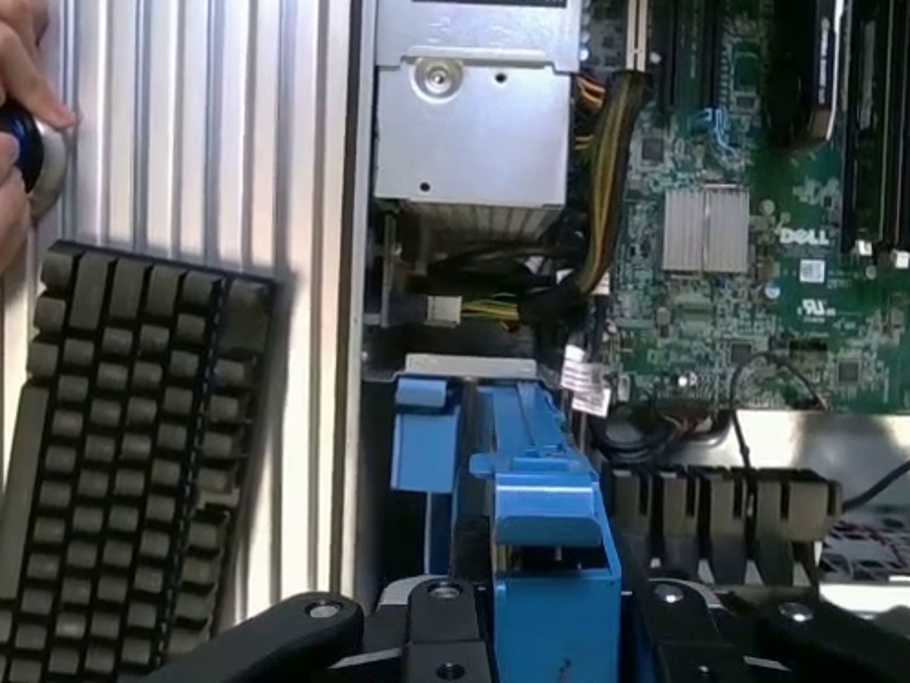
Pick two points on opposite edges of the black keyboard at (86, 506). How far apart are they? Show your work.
Real size: about 12.1 cm
Edge pixels: (4, 493), (231, 531)
Size in pixels = sqrt((231 - 4)^2 + (531 - 493)^2) = 230 px
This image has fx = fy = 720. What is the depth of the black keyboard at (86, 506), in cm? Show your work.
Distance from the camera = focal length * real size / size in pixels = 720 * 12.1 / 230 = 37.9 cm
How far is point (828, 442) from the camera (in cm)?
39.6
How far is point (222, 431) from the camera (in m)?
0.372
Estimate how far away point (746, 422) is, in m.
0.394
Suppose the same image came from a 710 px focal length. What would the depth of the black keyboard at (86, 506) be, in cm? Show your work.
Distance from the camera = focal length * real size / size in pixels = 710 * 12.1 / 230 = 37.4 cm
